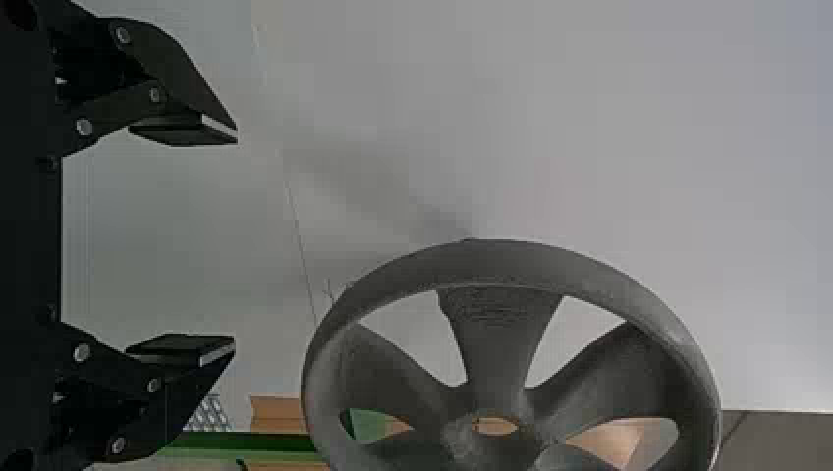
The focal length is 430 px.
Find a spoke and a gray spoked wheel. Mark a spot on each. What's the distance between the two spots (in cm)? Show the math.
Spoke: pixel (498, 316), depth ≈ 27.1 cm
Gray spoked wheel: pixel (637, 375), depth ≈ 28.4 cm
Gap across the image ≈ 10.6 cm
Depth gap = 28.4 - 27.1 = 1.3 cm
Distance = √(gap across the image² + depth gap²) = √(10.6² + 1.3²) = 10.7 cm
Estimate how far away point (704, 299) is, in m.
0.52
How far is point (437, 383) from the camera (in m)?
0.32
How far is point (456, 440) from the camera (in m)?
0.31
